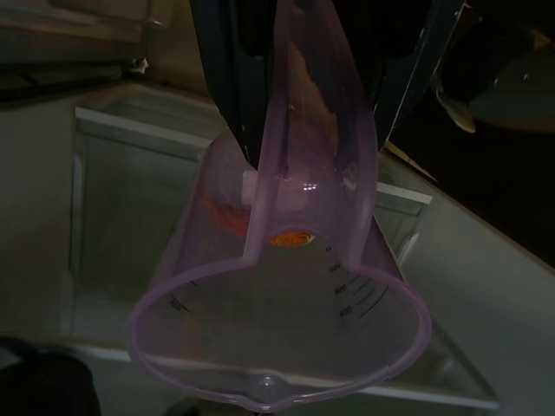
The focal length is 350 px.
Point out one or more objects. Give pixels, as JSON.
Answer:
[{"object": "clear drawer", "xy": [114, 209]}, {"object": "cup", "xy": [286, 287]}]

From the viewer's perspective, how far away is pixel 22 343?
0.20 metres

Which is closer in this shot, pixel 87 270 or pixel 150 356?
pixel 150 356

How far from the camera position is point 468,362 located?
13.06 inches

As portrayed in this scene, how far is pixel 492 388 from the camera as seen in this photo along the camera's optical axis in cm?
30.1

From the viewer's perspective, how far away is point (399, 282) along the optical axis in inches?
3.17

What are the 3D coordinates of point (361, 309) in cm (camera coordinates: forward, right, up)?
(12.3, 3.0, -3.5)

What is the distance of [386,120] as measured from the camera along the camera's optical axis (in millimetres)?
73

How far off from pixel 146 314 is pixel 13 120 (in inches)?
10.99

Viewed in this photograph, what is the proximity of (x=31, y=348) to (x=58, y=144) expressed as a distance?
8.91 inches

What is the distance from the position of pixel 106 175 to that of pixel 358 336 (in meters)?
0.39

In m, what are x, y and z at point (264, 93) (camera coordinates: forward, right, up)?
(0.069, -0.003, 0.024)

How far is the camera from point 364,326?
4.74 inches

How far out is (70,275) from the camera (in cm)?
45.1

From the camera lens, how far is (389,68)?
0.07 metres

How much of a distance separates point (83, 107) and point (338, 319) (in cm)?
36.9

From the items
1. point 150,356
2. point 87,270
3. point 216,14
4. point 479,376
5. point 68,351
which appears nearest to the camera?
point 216,14

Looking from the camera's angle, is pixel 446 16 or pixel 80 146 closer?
pixel 446 16
